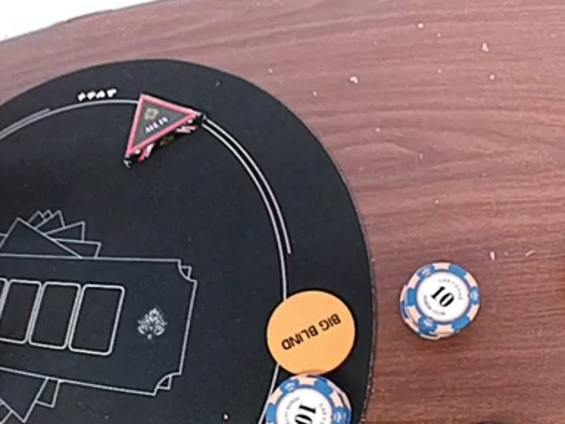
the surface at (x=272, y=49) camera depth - 40.6 centimeters
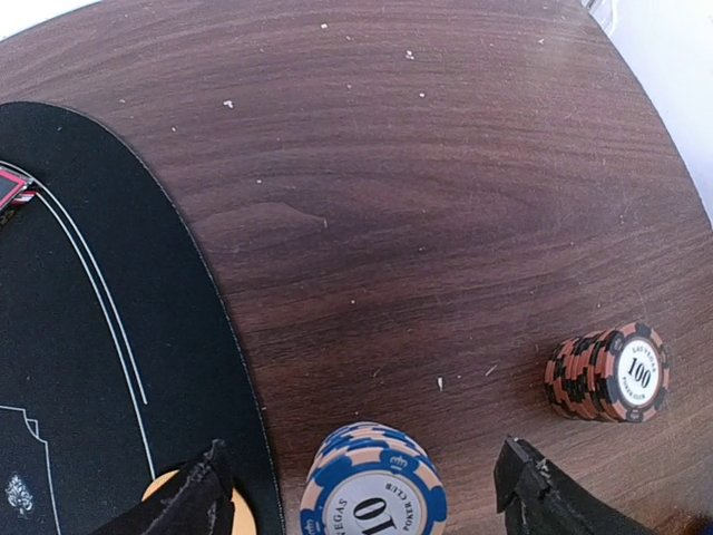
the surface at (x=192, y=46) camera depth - 19.4 centimeters
